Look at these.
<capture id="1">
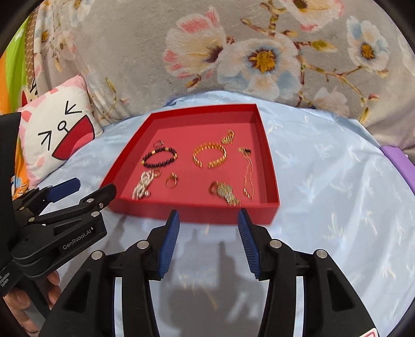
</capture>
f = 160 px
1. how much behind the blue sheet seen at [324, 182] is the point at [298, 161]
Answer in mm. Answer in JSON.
{"answer_mm": 40}
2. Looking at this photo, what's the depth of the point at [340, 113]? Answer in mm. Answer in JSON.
{"answer_mm": 321}
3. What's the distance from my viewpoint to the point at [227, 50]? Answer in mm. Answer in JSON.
{"answer_mm": 297}
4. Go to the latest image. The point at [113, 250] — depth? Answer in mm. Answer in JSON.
{"answer_mm": 172}
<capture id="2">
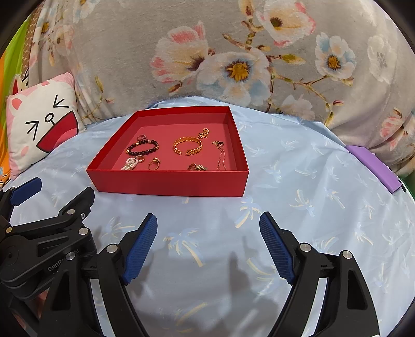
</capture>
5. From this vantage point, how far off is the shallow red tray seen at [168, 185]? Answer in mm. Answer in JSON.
{"answer_mm": 210}
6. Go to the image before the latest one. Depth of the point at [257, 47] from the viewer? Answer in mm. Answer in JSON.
{"answer_mm": 273}
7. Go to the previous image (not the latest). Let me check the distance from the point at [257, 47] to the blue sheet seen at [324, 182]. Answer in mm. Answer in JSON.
{"answer_mm": 321}
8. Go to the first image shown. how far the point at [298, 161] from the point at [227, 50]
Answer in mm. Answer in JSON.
{"answer_mm": 299}
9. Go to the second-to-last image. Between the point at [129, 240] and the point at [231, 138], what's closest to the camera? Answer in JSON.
{"answer": "point at [129, 240]"}
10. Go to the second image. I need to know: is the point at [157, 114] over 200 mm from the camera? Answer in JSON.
{"answer": true}
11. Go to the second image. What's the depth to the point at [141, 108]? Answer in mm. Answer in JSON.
{"answer_mm": 491}
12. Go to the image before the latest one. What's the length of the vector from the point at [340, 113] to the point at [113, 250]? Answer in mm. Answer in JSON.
{"answer_mm": 596}
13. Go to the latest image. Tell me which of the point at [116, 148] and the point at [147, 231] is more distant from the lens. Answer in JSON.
{"answer": "point at [116, 148]"}
